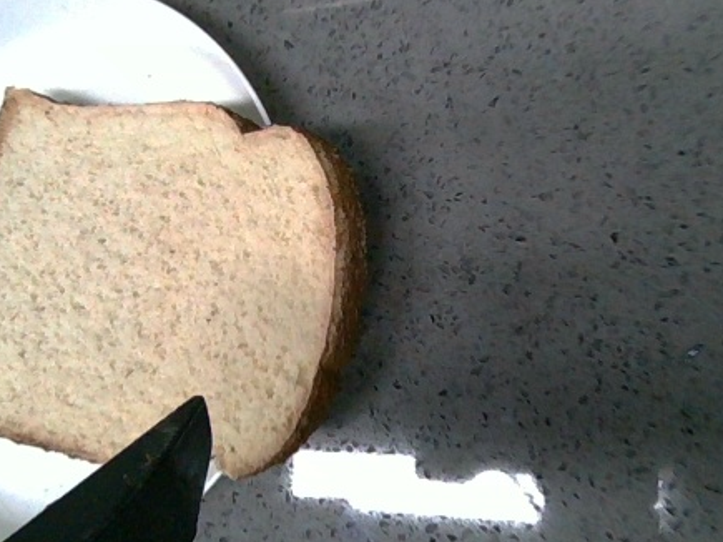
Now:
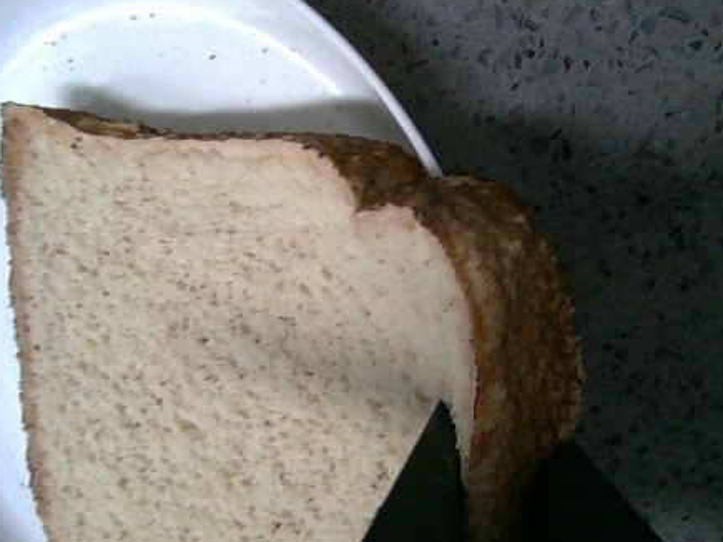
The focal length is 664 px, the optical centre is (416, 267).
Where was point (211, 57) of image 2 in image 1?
[148, 75]
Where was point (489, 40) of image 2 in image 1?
[314, 81]
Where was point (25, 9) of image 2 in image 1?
[30, 31]
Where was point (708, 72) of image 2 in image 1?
[422, 105]
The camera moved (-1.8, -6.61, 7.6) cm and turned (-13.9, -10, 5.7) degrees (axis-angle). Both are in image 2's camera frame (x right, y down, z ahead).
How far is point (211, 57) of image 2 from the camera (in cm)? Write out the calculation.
Same point in image 1: (148, 75)
Lens distortion: small
Corrected for the turn = (148, 75) rotated by (13.9, 10, -5.7) degrees = (230, -75)
Parallax in y = -75 - 57 = -132 px
Pixels from centre = -75 - 267 = -342 px
Depth = (focal length * move down - pixels from centre * move ahead) / parallax = (664 * (-6.61) - (-342) * 7.6) / (-132) = (-4389.04 - (-2599.2)) / (-132) = -1789.84 / (-132) = 13.6 cm
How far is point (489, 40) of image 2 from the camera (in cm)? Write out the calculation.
Same point in image 1: (314, 81)
Lens distortion: small
Corrected for the turn = (314, 81) rotated by (13.9, 10, -5.7) degrees = (399, -98)
Parallax in y = -98 - 40 = -138 px
Pixels from centre = -98 - 267 = -365 px
Depth = (focal length * move down - pixels from centre * move ahead) / parallax = (664 * (-6.61) - (-365) * 7.6) / (-138) = (-4389.04 - (-2774)) / (-138) = -1615.04 / (-138) = 11.7 cm
